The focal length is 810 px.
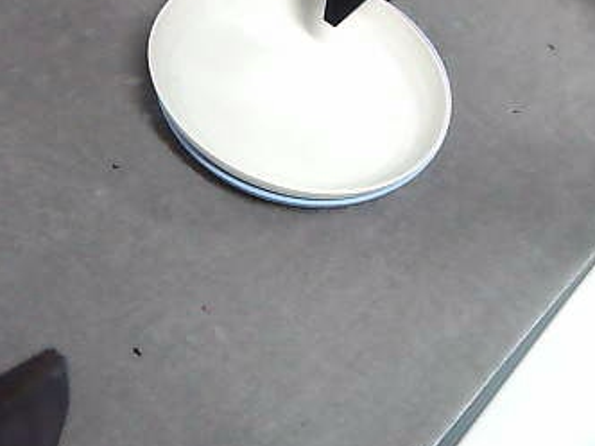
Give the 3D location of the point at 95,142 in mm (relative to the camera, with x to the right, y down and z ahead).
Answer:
(-126, -51, 524)

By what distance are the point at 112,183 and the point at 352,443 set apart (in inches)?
8.34

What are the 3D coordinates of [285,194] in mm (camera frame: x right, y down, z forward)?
(-7, -18, 512)

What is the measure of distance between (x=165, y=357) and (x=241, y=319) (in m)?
0.047

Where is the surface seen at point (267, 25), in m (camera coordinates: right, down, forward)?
(-0.021, -0.141, 0.577)

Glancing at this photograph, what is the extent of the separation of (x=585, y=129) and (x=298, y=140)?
0.222m

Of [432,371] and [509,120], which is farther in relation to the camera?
[509,120]

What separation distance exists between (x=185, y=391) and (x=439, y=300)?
162 millimetres

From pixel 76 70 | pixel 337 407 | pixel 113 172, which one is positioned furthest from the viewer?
pixel 76 70

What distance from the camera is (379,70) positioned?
1.879 ft

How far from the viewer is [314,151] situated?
0.532 m

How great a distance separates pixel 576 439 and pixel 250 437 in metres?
0.190

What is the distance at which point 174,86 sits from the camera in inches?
20.88

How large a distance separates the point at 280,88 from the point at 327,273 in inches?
5.38

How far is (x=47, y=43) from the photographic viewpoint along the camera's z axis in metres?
0.558

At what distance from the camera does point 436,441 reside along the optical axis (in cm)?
46.0

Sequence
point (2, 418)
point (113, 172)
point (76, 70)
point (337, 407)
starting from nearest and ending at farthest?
point (2, 418) → point (337, 407) → point (113, 172) → point (76, 70)

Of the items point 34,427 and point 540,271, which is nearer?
point 34,427

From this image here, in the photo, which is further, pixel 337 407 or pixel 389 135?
pixel 389 135

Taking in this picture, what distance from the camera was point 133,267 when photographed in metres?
0.486

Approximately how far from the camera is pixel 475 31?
62.6cm

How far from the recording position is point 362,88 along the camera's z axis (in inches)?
22.19

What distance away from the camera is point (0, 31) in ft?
1.830
